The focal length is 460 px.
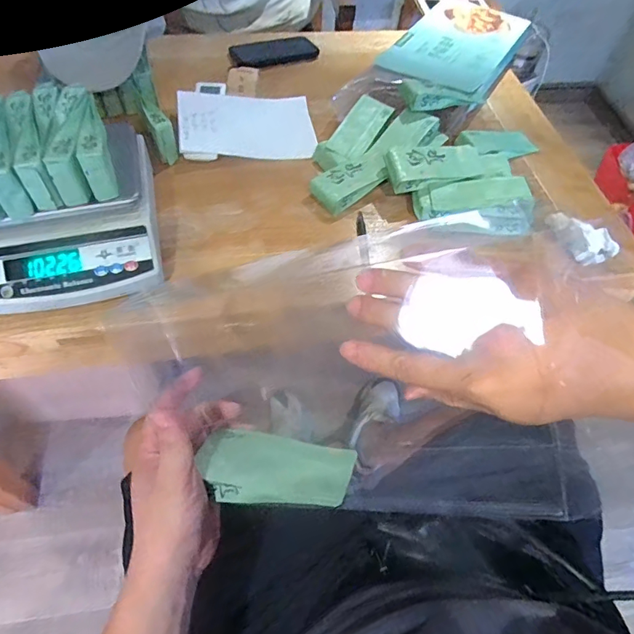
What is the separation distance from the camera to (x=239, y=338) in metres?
0.567

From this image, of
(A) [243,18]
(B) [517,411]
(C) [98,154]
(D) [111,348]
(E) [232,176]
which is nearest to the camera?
(B) [517,411]

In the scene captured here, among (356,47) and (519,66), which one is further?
(519,66)

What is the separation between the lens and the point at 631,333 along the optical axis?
237 millimetres

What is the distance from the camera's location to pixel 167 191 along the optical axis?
0.654m

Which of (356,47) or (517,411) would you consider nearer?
(517,411)

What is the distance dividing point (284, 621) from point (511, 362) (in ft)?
1.176

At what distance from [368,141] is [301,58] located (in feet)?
1.048

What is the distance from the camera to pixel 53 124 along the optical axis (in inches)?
19.99

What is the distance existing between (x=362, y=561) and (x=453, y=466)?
179mm

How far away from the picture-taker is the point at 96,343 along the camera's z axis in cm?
54.6

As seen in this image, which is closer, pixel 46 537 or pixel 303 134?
pixel 303 134

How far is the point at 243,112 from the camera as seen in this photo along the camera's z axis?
0.737 m

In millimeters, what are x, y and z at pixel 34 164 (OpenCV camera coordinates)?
(-285, -154, 465)

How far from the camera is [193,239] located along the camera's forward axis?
0.602 metres

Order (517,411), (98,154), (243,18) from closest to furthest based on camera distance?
(517,411)
(98,154)
(243,18)

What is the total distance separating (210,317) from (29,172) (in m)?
0.236

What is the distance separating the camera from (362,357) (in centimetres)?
29.3

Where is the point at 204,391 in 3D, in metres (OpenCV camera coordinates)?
(-0.284, 0.187, 1.157)

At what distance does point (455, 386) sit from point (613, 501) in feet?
4.071

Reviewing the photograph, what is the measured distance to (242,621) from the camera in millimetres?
442

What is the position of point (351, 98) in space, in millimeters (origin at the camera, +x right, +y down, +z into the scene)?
(56, -357, 749)

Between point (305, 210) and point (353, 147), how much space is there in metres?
0.132
